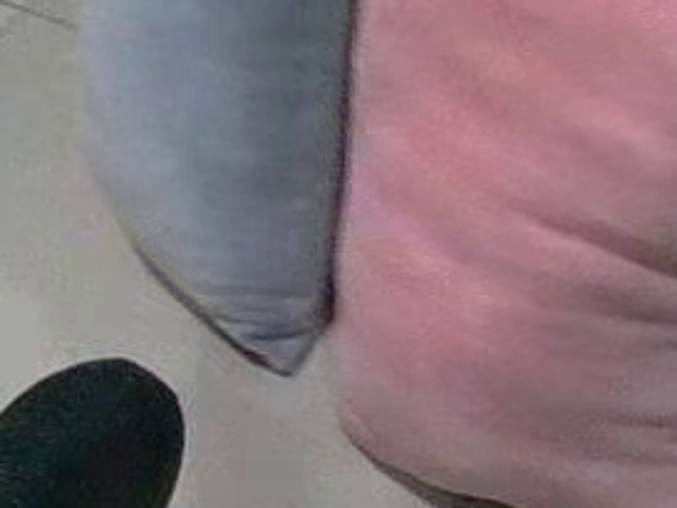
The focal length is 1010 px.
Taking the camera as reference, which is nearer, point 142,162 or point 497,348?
point 497,348

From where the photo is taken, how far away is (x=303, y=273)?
22.78 inches

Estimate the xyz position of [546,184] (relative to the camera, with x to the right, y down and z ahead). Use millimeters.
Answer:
(83, -27, 400)

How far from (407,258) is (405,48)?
98 millimetres

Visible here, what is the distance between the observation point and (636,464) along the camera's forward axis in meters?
0.47

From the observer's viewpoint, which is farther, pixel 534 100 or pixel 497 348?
pixel 497 348

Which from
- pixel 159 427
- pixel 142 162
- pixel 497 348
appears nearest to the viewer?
pixel 159 427

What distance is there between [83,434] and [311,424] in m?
0.53

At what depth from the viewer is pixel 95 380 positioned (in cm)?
9.4

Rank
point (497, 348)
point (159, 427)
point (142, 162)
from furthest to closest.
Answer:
point (142, 162) → point (497, 348) → point (159, 427)

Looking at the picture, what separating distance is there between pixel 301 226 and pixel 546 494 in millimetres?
193

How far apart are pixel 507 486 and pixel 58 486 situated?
0.47 m

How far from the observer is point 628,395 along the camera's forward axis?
444mm

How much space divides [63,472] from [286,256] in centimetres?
49.5

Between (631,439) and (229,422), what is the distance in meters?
0.25

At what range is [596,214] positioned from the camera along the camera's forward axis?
393 millimetres

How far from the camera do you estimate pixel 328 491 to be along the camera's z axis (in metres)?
0.58

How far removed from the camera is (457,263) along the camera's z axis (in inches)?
17.69

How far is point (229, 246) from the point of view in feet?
1.91

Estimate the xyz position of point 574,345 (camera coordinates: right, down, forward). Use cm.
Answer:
(10.4, 4.1, 43.7)

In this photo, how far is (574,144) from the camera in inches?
15.10

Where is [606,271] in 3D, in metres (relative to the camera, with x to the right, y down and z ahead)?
(0.109, 0.007, 0.406)
